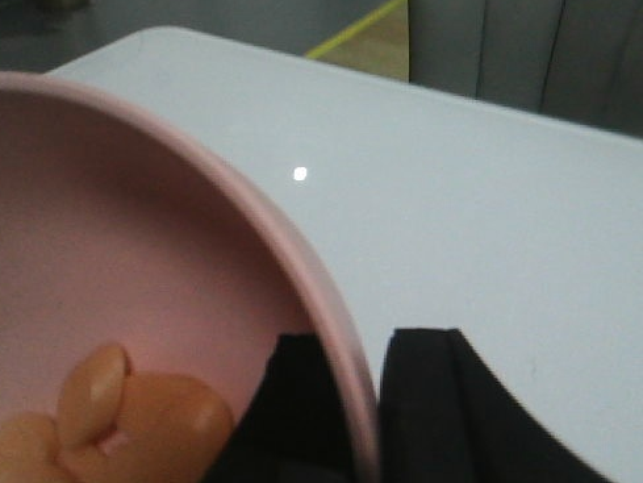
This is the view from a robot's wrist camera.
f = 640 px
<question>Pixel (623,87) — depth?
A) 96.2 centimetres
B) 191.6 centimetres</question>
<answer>A)</answer>
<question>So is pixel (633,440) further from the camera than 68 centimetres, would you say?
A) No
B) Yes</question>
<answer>A)</answer>
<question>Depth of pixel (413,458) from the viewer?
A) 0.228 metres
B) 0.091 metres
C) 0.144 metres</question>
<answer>B)</answer>
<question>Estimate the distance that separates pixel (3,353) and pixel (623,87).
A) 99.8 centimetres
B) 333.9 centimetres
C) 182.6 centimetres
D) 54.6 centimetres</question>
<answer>A)</answer>
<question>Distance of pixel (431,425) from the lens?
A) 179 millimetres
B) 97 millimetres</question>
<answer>B)</answer>
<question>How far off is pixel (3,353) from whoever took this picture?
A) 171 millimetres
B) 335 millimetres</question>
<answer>A)</answer>
